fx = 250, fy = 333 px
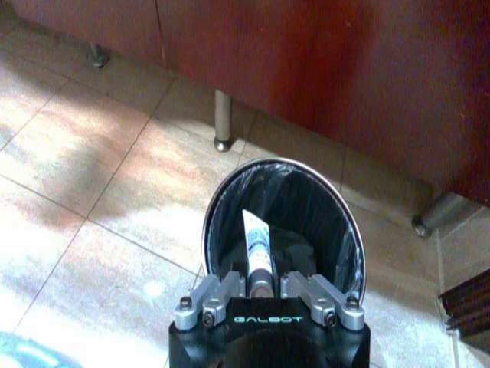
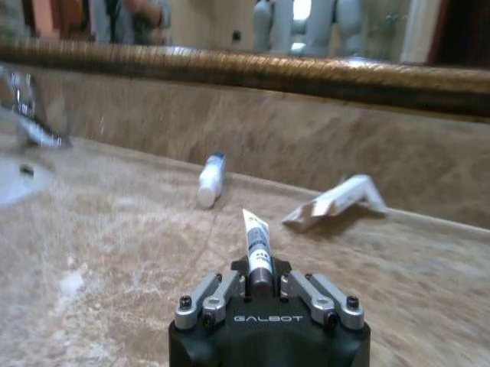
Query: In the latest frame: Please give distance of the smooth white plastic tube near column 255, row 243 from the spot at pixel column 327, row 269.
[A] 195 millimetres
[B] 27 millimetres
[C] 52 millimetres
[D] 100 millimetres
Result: [D]
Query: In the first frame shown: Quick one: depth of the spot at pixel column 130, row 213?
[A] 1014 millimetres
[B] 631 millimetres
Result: [B]
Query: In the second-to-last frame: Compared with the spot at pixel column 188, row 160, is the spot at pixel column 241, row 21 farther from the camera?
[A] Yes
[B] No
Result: [B]
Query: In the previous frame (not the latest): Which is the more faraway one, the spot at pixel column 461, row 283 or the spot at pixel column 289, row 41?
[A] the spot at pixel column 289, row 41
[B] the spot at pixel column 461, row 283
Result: [B]
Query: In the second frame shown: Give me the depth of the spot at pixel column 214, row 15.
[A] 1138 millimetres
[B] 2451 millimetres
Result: [B]
